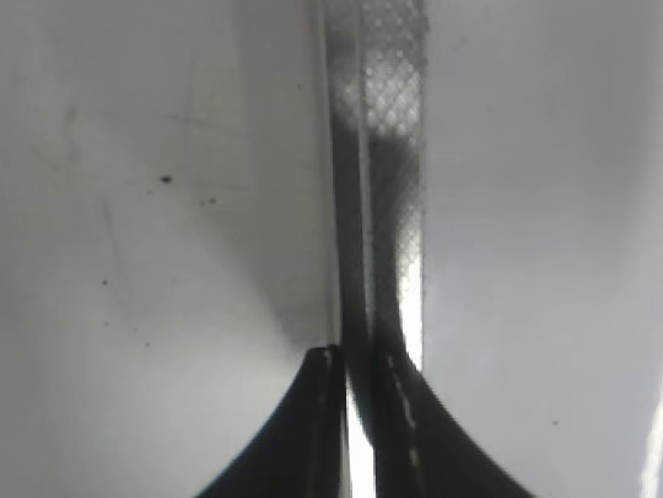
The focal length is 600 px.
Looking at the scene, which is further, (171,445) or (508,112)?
(171,445)

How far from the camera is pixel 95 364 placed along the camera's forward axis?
0.123m

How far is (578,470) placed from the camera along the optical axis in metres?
0.147

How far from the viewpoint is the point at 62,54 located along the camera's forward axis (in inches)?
3.90

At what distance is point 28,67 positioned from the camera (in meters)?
0.099

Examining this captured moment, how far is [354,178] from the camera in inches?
4.32

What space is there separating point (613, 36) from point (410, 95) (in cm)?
3.7

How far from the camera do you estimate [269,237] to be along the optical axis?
115 millimetres

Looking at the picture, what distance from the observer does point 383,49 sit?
0.101 metres

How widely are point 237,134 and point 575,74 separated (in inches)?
2.39

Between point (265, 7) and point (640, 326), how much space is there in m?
0.102

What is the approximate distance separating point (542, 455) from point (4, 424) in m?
0.119

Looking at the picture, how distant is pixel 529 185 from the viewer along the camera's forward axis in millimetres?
115

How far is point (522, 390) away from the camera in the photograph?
5.33 inches

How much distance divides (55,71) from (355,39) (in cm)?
5.0

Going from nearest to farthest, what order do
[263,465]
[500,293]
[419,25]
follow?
[263,465] < [419,25] < [500,293]

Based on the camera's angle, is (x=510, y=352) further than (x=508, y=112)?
Yes

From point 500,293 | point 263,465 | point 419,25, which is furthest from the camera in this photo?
point 500,293

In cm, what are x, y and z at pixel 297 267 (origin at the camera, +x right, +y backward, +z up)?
(-0.7, -11.9, -0.4)

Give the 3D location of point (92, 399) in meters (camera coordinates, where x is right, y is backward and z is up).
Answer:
(-0.049, -0.126, -0.031)

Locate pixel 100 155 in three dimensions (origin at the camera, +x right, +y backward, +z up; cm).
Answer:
(-4.0, -10.6, 1.6)

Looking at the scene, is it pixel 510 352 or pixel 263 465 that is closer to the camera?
pixel 263 465

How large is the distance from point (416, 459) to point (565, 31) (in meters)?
0.075
